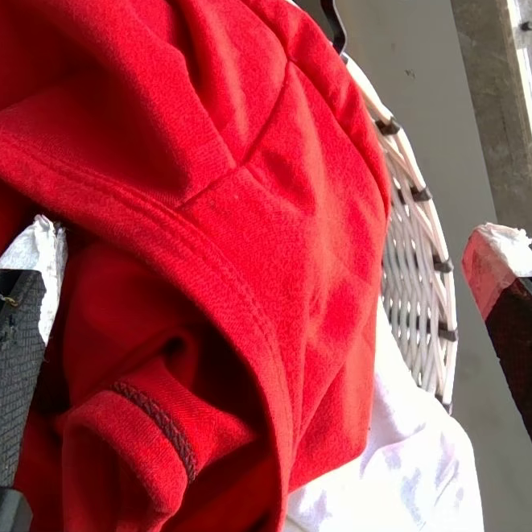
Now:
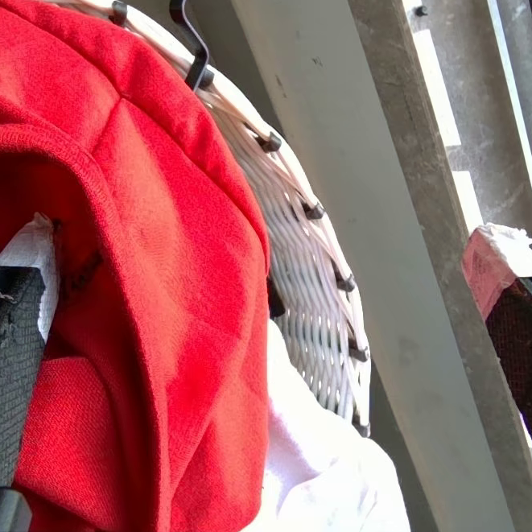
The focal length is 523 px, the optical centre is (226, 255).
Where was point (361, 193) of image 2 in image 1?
[442, 202]
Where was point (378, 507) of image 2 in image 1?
[457, 479]
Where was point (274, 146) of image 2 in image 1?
[393, 130]
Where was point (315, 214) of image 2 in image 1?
[423, 196]
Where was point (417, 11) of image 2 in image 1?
[523, 26]
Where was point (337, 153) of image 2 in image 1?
[422, 161]
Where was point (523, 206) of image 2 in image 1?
out of view
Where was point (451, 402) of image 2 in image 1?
[510, 422]
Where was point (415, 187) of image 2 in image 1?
[501, 197]
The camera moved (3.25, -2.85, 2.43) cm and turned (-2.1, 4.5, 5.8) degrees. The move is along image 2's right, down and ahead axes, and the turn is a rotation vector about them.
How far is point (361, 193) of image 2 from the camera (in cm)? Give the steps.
Match in image 1: (442, 202)
Lens distortion: small
Without the rotation = (442, 202) rotated by (2.1, -4.5, -5.8) degrees = (389, 165)
Shift in x = 389 − 361 = 28 px
Pixels from centre = 389 − 226 = 163 px
Depth = (focal length × move right − pixels from centre × move ahead) / shift = (523 × 3.25 − 163 × 2.43) / 28 = (1699.75 − 396.09) / 28 = 1303.66 / 28 = 46.6 cm
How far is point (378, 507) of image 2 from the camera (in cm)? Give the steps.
Match in image 1: (457, 479)
Lens distortion: small
Without the rotation = (457, 479) rotated by (2.1, -4.5, -5.8) degrees = (426, 429)
Shift in y = 429 − 507 = -78 px
Pixels from centre = 429 − 255 = 174 px
Depth = (focal length × move down − pixels from centre × move ahead) / shift = (523 × (-2.85) − 174 × 2.43) / (-78) = (-1490.55 − 422.82) / (-78) = -1913.37 / (-78) = 24.5 cm
